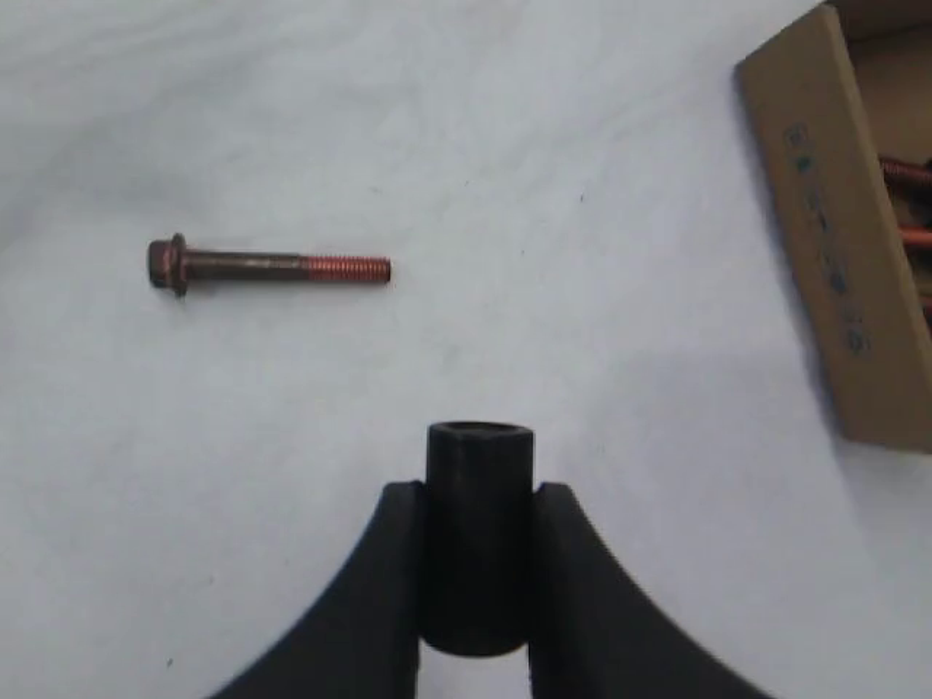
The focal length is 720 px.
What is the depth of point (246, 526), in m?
0.24
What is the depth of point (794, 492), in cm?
26.4
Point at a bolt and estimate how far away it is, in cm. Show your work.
Pixel: (176, 265)
Endpoints: (149, 265), (391, 265)
Apparent size = 391 - 149 = 242 px
Physical size ≈ 7.4 cm
Distance = focal length × physical size / apparent size = 720 × 7.4 / 242 = 22.0 cm
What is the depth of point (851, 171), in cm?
22.5
